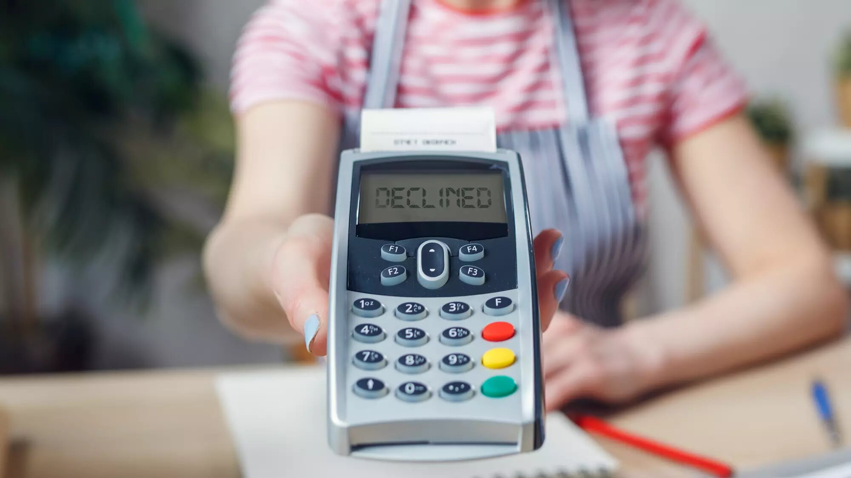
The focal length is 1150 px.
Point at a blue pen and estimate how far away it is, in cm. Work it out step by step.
Location: (826, 411)
Edge pixels: (815, 379), (838, 445)
Span in the image = √((838 - 815)² + (445 - 379)²) = 70 px
True span ≈ 5.4 cm
Depth = focal length × true span / span in the image = 1150 × 5.4 / 70 = 88.7 cm
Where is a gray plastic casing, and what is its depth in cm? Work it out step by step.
Location: (432, 414)
Edge pixels: (427, 151), (437, 460)
Span in the image = √((437 - 427)² + (460 - 151)²) = 309 px
True span ≈ 15.1 cm
Depth = focal length × true span / span in the image = 1150 × 15.1 / 309 = 56.2 cm
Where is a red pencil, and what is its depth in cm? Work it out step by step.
Location: (652, 445)
Edge pixels: (572, 416), (732, 474)
Span in the image = √((732 - 572)² + (474 - 416)²) = 170 px
True span ≈ 12.2 cm
Depth = focal length × true span / span in the image = 1150 × 12.2 / 170 = 82.5 cm
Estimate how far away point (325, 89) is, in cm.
77.9
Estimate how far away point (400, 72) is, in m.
0.798
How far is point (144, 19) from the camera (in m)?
1.164
